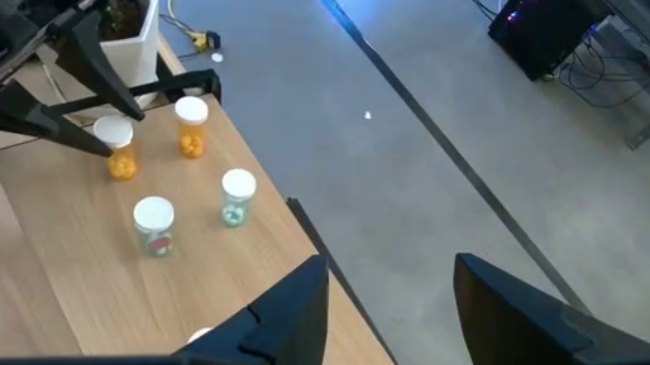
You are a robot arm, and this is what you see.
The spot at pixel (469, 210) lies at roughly one hundred seventy-seven centimetres from the camera.
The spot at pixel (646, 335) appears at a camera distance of one hundred sixty-eight centimetres.
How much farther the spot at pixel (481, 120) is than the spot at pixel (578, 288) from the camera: forty centimetres.
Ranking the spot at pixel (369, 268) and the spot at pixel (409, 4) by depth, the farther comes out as the spot at pixel (409, 4).
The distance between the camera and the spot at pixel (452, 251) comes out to one hundred sixty-three centimetres.
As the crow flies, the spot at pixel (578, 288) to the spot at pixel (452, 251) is sixty-four centimetres.
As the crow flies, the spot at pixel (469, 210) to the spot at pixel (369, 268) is fifty-eight centimetres.
